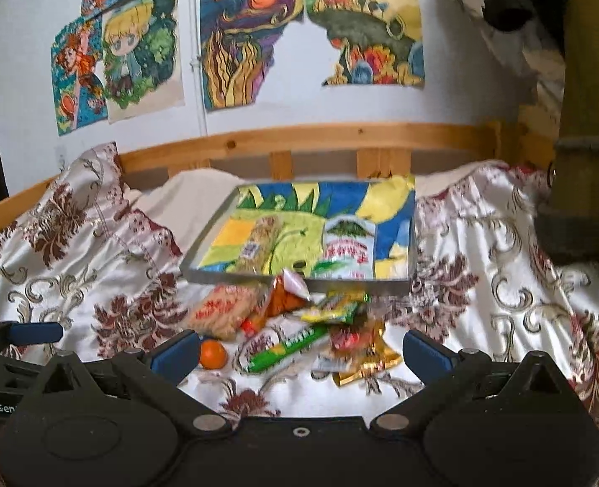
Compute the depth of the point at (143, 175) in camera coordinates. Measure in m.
0.726 m.

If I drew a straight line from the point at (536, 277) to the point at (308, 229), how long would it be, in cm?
36.8 cm

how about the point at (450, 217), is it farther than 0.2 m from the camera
yep

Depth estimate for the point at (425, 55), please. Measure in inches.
Estimated at 22.9 in.

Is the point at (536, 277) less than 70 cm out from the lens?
yep

